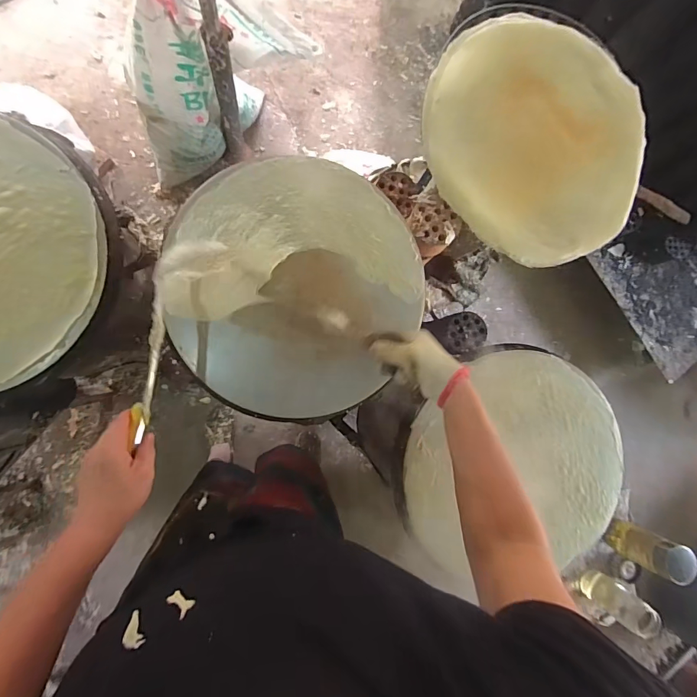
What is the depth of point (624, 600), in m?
0.921
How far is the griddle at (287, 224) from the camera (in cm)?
58.8
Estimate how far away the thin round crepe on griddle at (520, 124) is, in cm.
64.4
